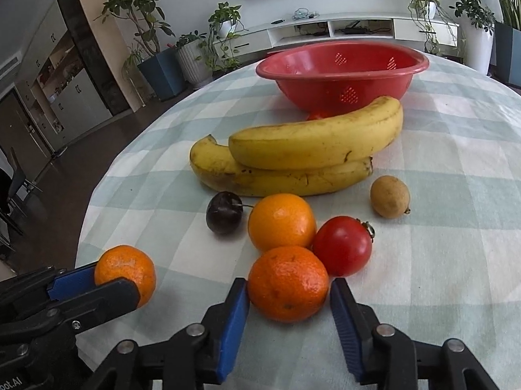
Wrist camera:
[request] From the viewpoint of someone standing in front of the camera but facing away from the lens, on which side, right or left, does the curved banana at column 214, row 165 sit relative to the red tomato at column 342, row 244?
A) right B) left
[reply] B
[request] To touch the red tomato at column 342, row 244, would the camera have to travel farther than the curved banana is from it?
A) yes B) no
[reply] B
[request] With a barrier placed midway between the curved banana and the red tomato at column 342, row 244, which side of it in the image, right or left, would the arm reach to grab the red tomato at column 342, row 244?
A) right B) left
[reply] A
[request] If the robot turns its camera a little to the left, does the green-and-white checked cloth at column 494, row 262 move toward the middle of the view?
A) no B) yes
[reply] A
